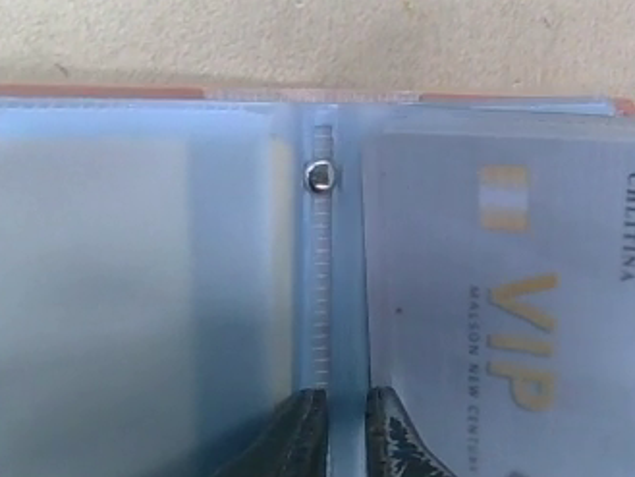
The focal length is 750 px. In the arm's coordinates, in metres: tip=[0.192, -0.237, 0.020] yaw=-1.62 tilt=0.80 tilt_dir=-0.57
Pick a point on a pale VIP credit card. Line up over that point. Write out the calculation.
Pale VIP credit card: at (524, 234)
Spot straight below the gripper: (344, 405)
Gap right in the picture ≈ 0.021 m
Gap up in the picture ≈ 0.035 m
Picture right, in the arm's axes = (cos(yaw), sin(yaw)) = (cos(-1.62), sin(-1.62)) = (-0.049, -0.999)
Picture up, in the arm's axes = (-sin(yaw), cos(yaw)) = (0.999, -0.049)
Move = gap right × picture right + gap up × picture up = 0.021 × (-0.049, -0.999) + 0.035 × (0.999, -0.049) = (0.034, -0.023) m
Target = tip + move = (0.192, -0.237) + (0.034, -0.023) = (0.226, -0.260) m
Length of the move = √(0.034² + (-0.023)²) = 0.041 m
Lined up already (within 0.02 m)? 0.041 ≥ 0.02, so no
